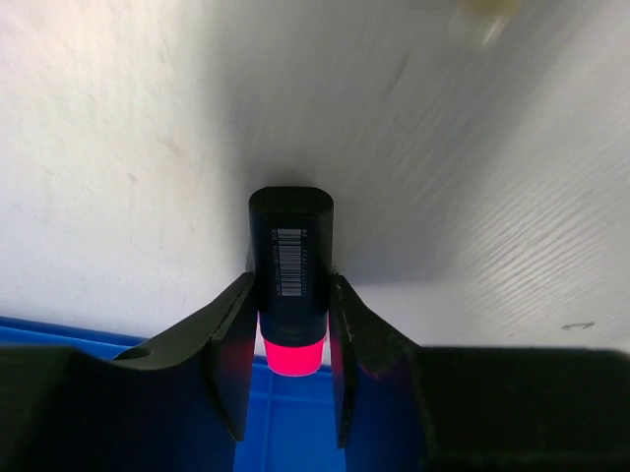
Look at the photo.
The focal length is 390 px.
Operator: The point at (338, 341) and the point at (582, 234): which one is nearer to the camera?
Robot: point at (338, 341)
Operator: Is the point at (429, 106) nearer the camera than the point at (334, 281), or is it the reverse?
Robot: point at (429, 106)
Operator: Is it the case that the point at (94, 169) is closer to the camera than the point at (90, 241)?
Robot: Yes.
